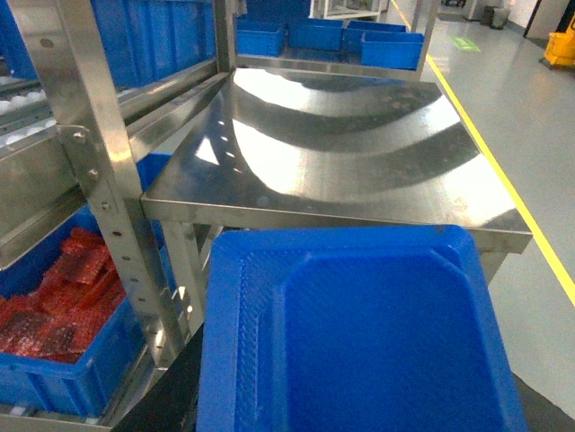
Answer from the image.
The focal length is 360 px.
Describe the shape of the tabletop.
Flat and rectangular
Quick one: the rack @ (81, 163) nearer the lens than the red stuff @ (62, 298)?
Yes.
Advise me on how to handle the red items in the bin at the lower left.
Pick them up one at a time with a gentle grip, since they are piled loosely together.
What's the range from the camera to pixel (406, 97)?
869 mm.
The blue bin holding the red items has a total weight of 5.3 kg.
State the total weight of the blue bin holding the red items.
The blue bin holding the red items weighs 5.3 kg in total.
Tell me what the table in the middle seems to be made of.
Shiny metal, likely stainless steel
